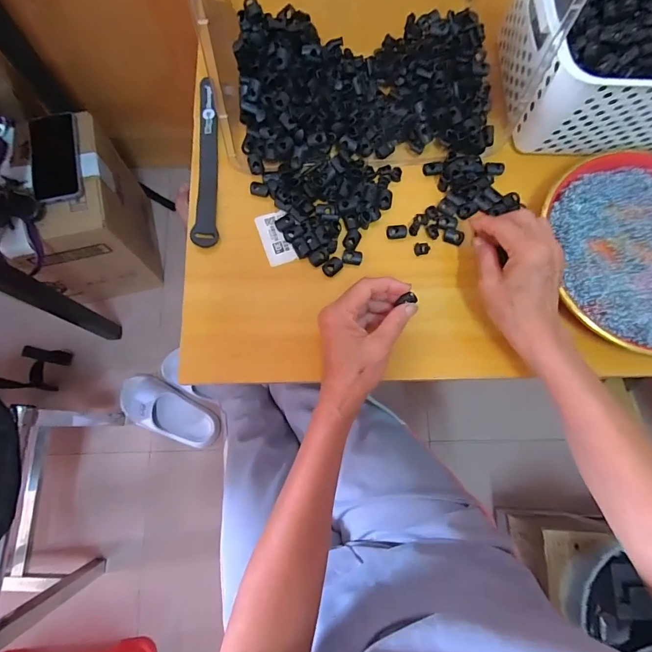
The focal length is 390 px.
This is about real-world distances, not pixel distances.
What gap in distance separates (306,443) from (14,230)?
63.5 cm

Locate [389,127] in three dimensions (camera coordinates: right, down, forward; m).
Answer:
(0.069, -0.219, 0.435)

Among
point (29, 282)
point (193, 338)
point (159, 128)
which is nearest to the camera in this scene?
point (193, 338)

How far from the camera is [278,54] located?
1.324 ft

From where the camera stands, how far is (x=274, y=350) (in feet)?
1.277

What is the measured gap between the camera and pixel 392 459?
1.600 feet

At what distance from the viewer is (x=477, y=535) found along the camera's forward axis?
0.416 m

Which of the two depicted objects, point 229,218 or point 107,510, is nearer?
point 229,218

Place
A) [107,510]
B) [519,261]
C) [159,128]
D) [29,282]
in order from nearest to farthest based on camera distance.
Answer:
[519,261] < [29,282] < [107,510] < [159,128]

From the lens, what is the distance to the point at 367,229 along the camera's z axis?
0.420 m

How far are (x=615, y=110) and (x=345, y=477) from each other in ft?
1.555

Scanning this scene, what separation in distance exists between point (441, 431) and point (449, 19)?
0.731m

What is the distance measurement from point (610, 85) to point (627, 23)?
0.111 meters

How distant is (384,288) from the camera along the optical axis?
0.340 m

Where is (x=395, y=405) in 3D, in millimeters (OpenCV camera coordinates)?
(155, 178, 872)

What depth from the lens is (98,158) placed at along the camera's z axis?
67.1 cm

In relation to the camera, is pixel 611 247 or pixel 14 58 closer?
pixel 611 247

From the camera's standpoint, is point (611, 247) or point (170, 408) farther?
point (170, 408)

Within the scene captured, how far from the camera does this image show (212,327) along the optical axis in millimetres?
377

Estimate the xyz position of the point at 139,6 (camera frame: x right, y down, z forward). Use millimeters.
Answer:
(-369, -629, 763)

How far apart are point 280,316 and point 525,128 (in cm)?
33.1

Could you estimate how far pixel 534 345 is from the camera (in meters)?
0.339

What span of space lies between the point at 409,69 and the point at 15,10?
2.147 feet
